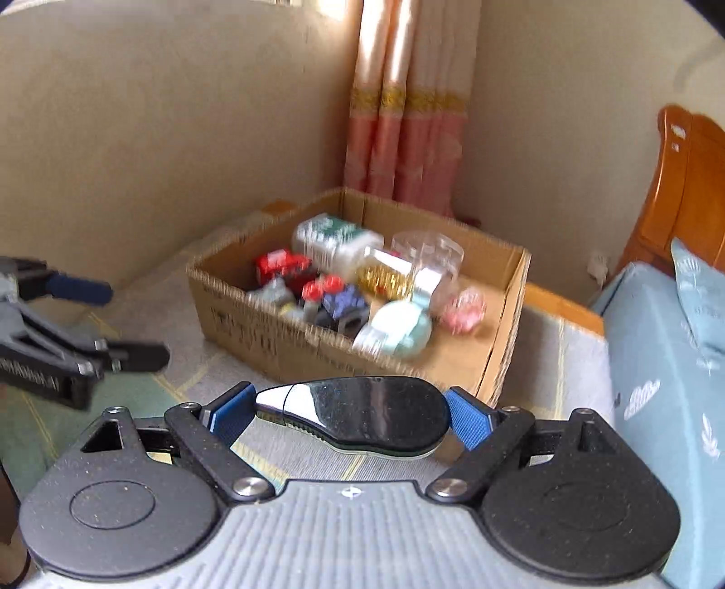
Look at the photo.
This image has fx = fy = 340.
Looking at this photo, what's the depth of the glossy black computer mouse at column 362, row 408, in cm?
12.4 centimetres

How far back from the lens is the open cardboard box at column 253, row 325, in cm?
24.4 centimetres

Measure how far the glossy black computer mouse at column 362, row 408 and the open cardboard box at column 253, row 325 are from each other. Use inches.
5.7 inches

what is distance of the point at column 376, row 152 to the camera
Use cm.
64.4 centimetres

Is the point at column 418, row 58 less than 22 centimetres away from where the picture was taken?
no

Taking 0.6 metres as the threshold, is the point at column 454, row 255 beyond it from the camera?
no

